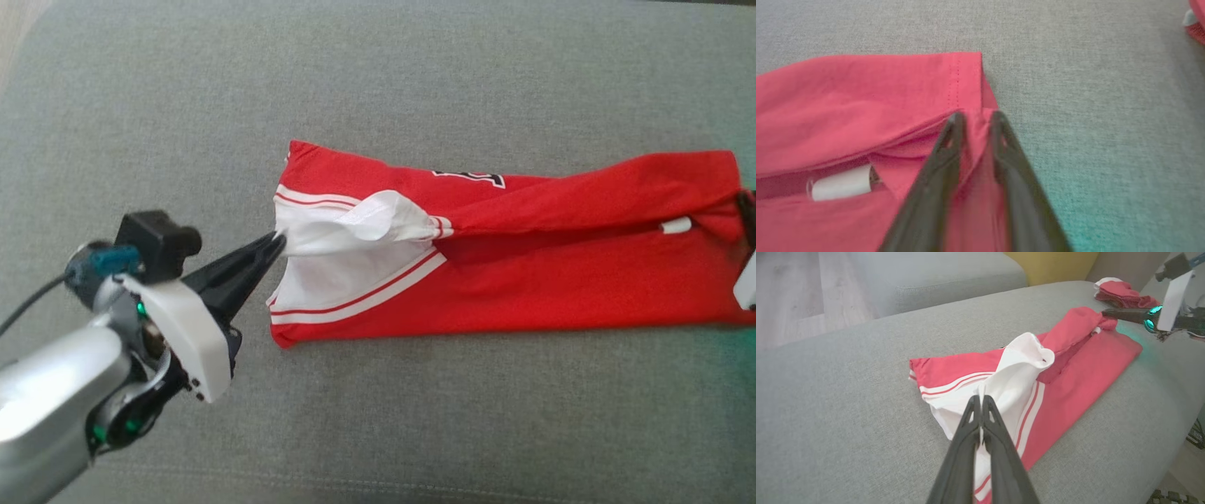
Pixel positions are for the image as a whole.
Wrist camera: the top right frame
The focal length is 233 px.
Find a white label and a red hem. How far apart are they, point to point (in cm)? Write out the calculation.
White label: pixel (840, 188), depth ≈ 10.2 cm
Red hem: pixel (973, 100), depth ≈ 11.6 cm
Offset across the image ≈ 7.1 cm
Depth offset = 11.6 − 10.2 = 1.4 cm
Straight-line distance = √(offset across the image² + depth offset²) = √(7.1² + 1.4²) = 7.2 cm
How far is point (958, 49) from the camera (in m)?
0.159
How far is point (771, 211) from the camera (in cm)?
10.4
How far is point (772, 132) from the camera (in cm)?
10.5
